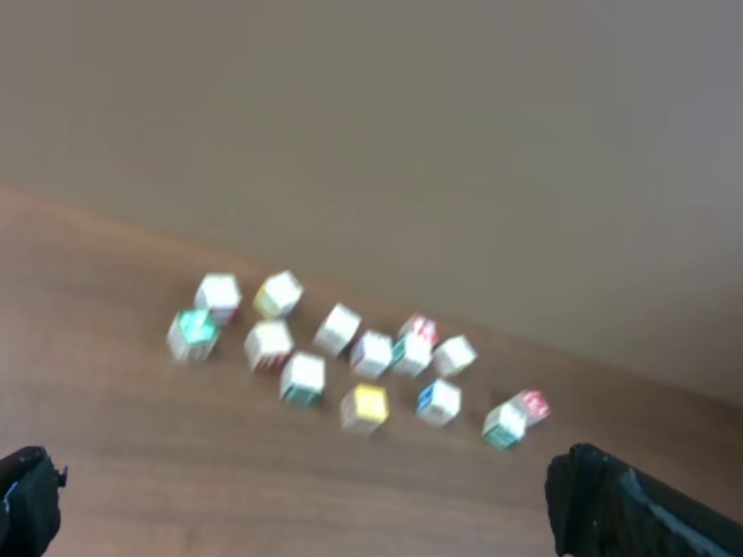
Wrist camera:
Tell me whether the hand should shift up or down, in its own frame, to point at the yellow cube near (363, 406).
You'd move down.
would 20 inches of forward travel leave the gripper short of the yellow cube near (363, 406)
no
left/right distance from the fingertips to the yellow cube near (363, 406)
It comes to 1.9 inches to the right.
